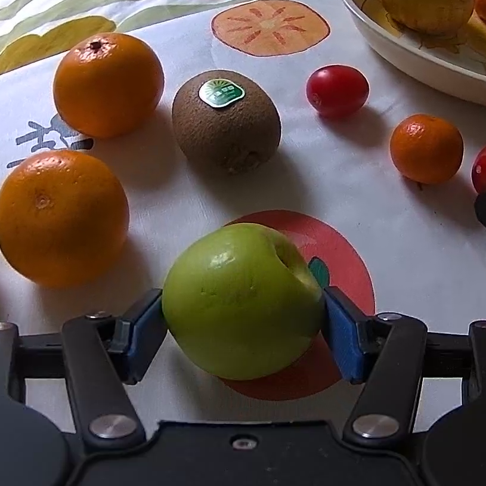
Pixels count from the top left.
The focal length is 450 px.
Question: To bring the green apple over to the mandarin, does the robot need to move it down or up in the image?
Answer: Up

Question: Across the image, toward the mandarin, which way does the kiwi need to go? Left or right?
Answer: Right

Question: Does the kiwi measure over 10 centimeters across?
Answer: Nope

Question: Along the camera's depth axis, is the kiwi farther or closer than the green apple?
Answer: Farther

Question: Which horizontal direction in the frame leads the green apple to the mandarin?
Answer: Right

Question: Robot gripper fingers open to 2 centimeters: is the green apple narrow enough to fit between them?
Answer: Nope

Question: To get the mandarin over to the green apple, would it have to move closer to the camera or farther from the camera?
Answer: Closer

